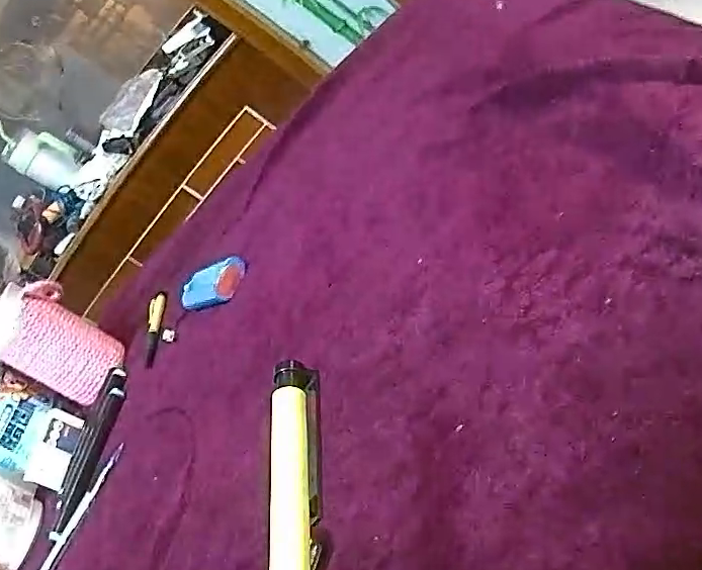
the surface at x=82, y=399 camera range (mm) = 577
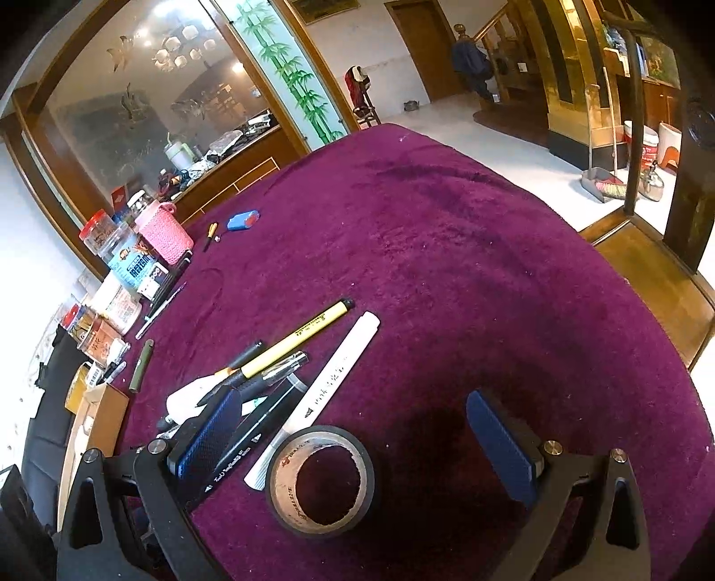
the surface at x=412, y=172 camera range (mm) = 288
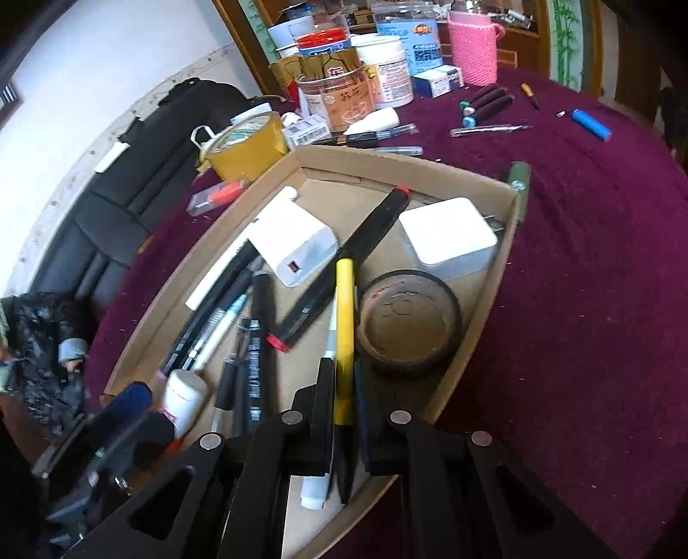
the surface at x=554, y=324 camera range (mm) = 126
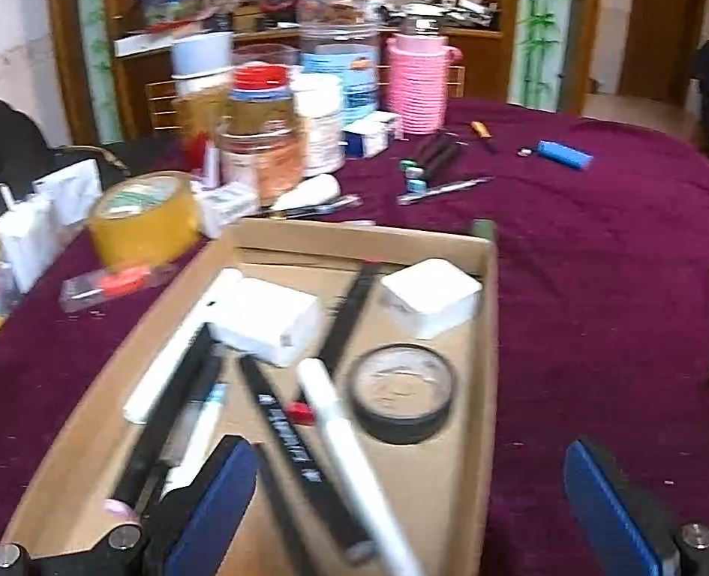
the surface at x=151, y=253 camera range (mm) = 380
